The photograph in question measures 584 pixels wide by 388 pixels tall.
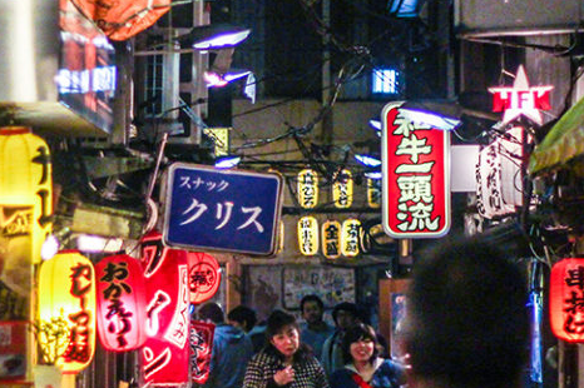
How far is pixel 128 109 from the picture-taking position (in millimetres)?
19669

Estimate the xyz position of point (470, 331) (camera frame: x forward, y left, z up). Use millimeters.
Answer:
(3179, -492, -379)

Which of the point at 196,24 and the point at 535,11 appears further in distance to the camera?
the point at 196,24

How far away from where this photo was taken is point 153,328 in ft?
48.1

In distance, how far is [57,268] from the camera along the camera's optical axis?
13441mm

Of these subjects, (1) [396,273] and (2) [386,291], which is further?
(1) [396,273]

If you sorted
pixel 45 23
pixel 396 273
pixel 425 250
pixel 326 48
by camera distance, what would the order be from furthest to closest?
1. pixel 396 273
2. pixel 326 48
3. pixel 45 23
4. pixel 425 250

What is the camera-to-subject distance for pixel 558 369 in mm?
21990

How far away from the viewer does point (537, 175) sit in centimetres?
953

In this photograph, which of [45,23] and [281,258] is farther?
[281,258]

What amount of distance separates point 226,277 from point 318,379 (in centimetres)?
3133

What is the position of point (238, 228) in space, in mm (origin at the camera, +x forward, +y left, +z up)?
(11310, 525, -340)

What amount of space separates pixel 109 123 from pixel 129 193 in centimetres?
560

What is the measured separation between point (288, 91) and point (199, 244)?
3817cm

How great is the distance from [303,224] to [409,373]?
36.8m

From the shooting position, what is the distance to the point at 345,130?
158 ft

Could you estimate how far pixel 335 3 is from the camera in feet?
159

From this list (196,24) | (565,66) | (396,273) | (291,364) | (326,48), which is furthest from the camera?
(396,273)

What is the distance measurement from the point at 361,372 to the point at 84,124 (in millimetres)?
5133

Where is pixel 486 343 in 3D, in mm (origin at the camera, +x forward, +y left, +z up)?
(3171, -536, -412)

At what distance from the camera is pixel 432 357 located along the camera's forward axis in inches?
126

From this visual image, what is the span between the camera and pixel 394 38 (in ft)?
145

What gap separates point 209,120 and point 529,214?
23.9 metres
